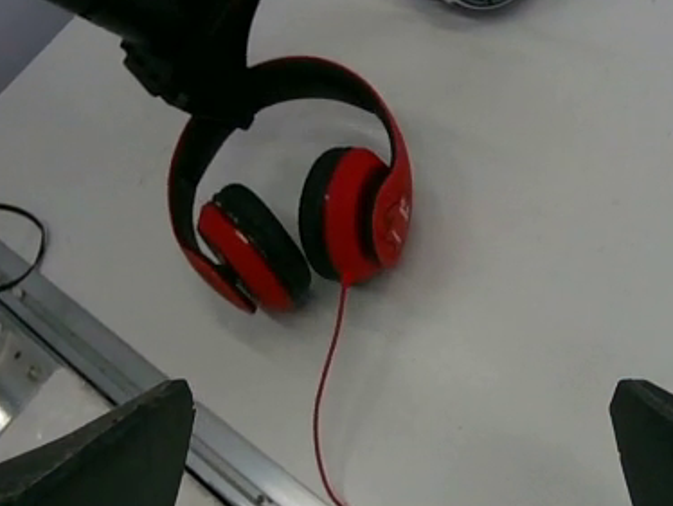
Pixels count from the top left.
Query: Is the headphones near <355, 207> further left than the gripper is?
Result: Yes
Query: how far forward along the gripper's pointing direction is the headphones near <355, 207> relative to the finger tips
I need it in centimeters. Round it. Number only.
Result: 24
